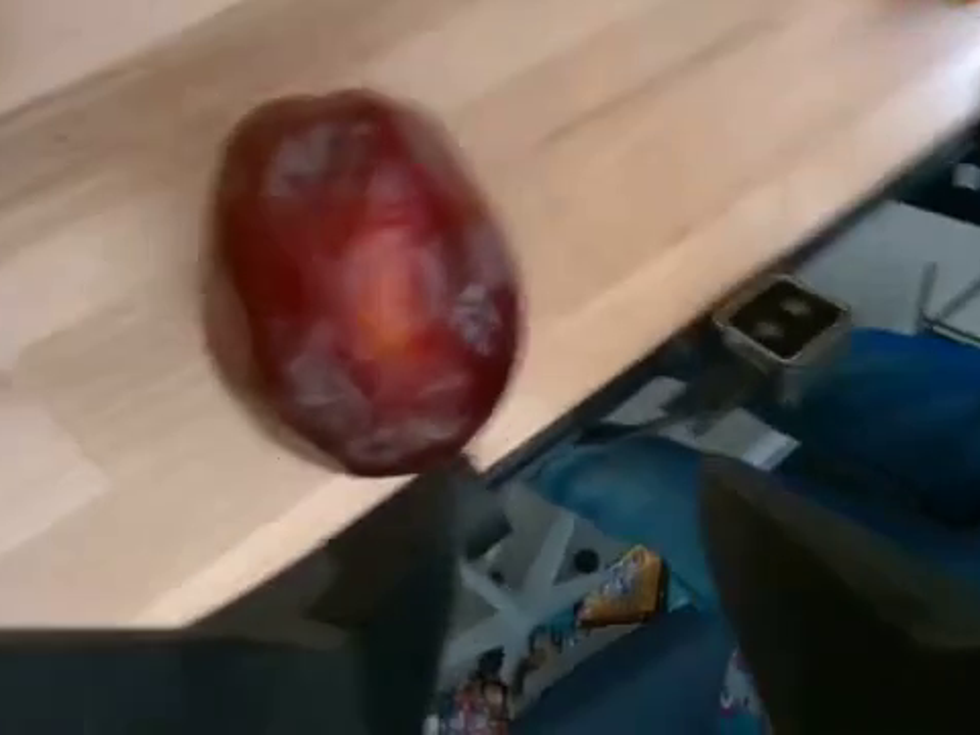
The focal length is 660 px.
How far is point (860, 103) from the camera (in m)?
0.30
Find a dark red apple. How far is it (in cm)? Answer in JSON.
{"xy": [366, 286], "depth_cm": 12.7}
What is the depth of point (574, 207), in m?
0.24
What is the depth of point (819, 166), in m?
0.31
